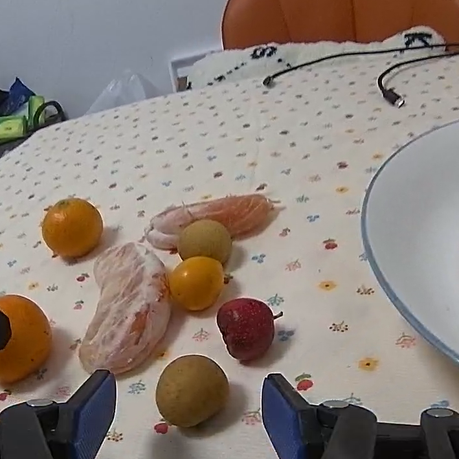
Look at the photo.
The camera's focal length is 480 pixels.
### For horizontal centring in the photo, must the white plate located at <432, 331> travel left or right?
left

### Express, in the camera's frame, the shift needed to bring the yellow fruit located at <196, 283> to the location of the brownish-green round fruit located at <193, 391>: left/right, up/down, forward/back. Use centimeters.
left 0.2, then down 3.6, then back 5.3

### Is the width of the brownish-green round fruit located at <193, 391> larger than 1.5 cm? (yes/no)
Yes.

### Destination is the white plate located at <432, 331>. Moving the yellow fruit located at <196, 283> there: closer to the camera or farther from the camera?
closer

